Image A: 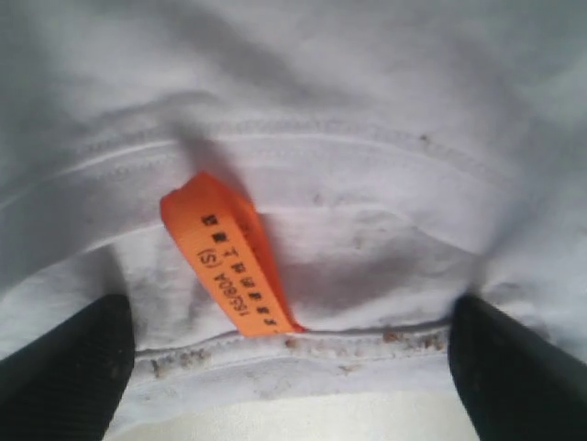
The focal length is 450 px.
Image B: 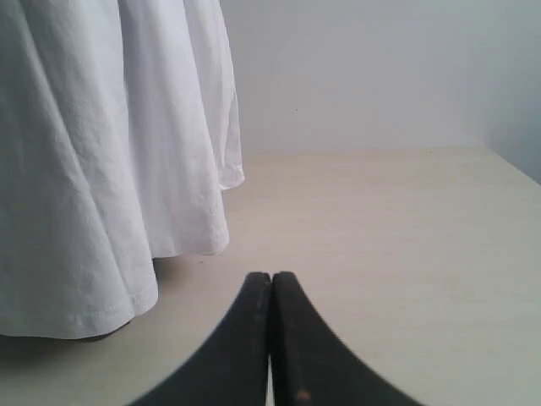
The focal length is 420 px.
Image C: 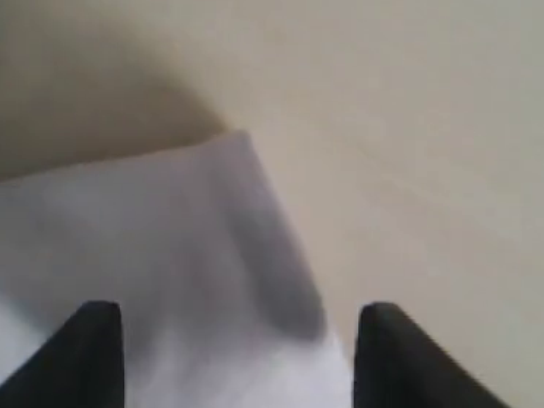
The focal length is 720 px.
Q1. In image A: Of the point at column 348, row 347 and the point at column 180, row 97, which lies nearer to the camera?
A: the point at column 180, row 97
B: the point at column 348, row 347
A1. A

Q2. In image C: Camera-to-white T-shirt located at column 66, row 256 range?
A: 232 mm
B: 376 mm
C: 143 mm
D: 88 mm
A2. C

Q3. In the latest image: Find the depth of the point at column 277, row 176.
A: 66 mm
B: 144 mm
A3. B

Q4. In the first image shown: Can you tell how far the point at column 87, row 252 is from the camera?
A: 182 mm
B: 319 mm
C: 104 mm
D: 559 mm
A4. C

